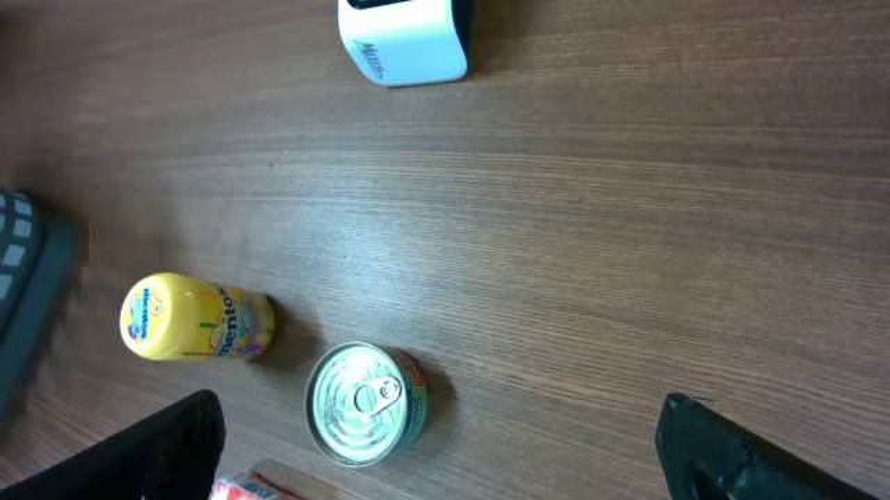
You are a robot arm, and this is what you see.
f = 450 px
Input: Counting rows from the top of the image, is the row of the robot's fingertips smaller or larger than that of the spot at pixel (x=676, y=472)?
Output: smaller
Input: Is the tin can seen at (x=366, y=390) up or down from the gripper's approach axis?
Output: down
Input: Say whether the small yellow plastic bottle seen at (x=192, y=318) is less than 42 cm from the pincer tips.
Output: yes
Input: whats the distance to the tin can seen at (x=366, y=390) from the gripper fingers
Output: 20.0 cm
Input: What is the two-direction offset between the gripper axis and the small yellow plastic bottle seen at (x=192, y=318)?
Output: 16.1 cm to the left and 9.0 cm down
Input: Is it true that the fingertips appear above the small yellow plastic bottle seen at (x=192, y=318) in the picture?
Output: no
